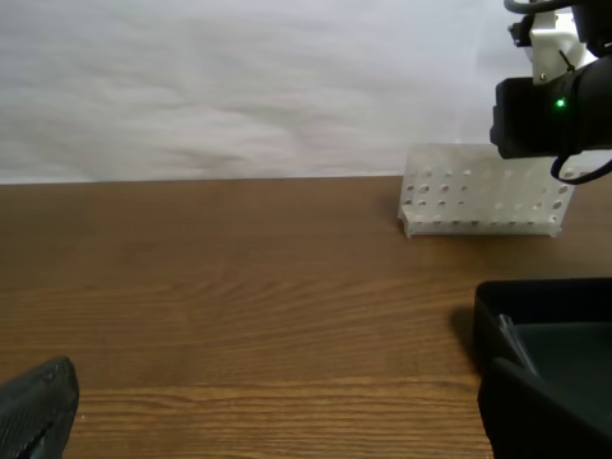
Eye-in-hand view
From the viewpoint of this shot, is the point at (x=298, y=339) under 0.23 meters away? No
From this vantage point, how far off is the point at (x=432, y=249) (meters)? 0.473 meters
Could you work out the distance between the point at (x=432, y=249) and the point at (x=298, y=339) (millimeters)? 208 millimeters
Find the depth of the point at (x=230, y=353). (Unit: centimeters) 33.0 centimeters
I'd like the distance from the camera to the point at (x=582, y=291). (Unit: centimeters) 35.4 centimeters
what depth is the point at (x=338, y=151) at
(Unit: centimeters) 62.7 centimeters
